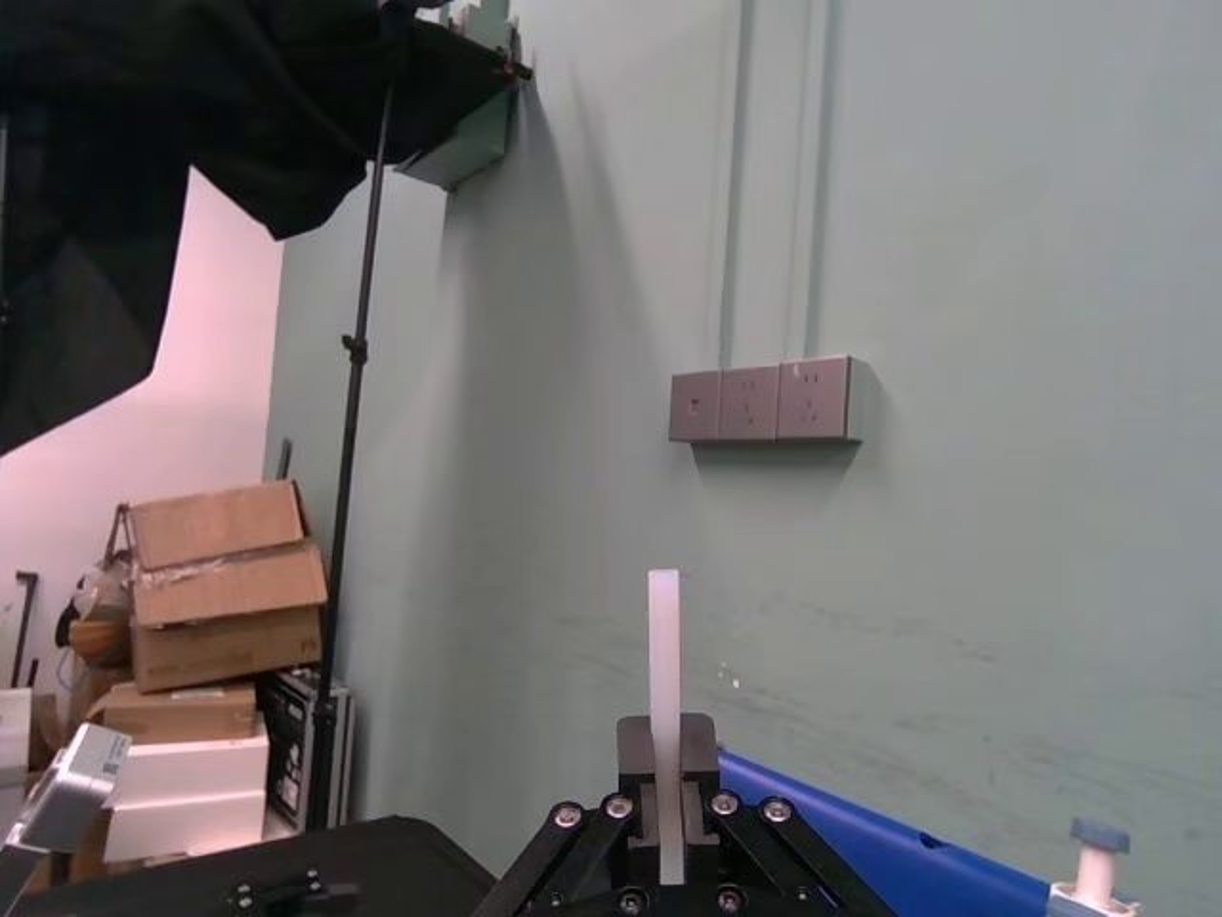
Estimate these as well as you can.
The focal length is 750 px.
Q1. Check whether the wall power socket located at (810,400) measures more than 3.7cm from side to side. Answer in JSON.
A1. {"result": true}

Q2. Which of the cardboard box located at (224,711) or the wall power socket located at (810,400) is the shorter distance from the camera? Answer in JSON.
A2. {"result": "wall power socket"}

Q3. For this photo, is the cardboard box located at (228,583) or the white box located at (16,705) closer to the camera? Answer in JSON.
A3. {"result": "white box"}

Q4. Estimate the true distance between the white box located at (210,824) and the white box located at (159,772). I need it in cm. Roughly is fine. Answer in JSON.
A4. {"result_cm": 15}

